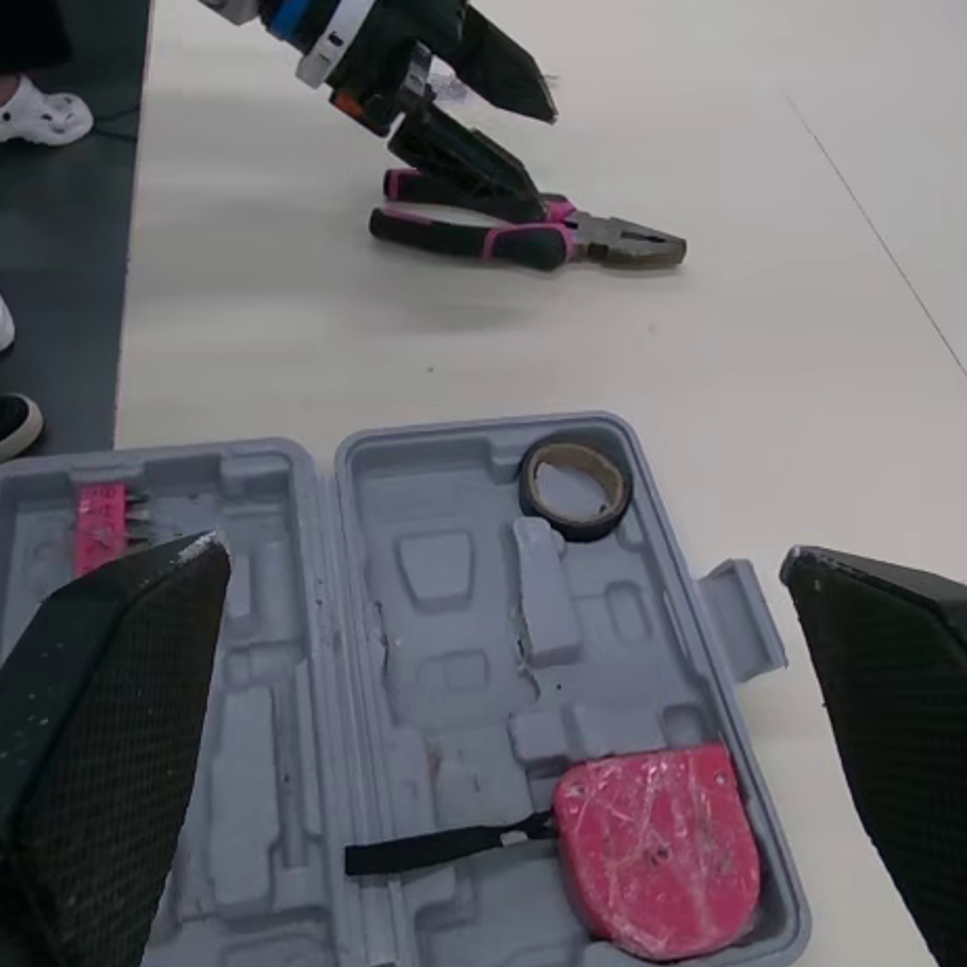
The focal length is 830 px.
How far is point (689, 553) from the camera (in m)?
0.323
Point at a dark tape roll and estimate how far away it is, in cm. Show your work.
Position in the image: (559, 451)
Edge pixels: (521, 462), (624, 514)
Size in the image = sqrt((624 - 521)^2 + (514 - 462)^2) = 115 px
Real size ≈ 4.4 cm
Depth = focal length * real size / size in the image = 830 * 4.4 / 115 = 31.8 cm
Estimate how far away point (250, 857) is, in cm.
23.6
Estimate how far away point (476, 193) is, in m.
0.392
